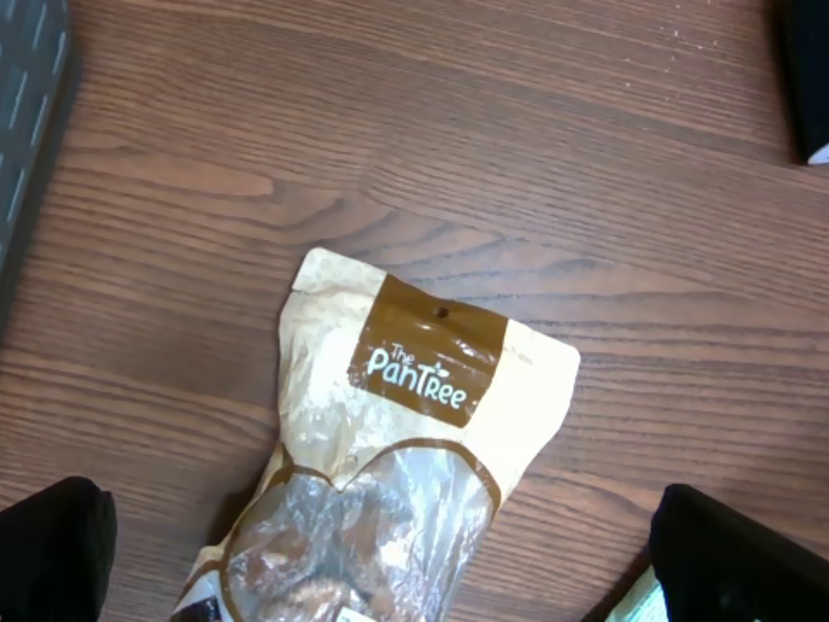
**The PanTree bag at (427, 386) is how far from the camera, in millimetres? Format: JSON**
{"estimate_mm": 276}

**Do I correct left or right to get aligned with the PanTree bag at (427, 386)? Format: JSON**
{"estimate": "right"}

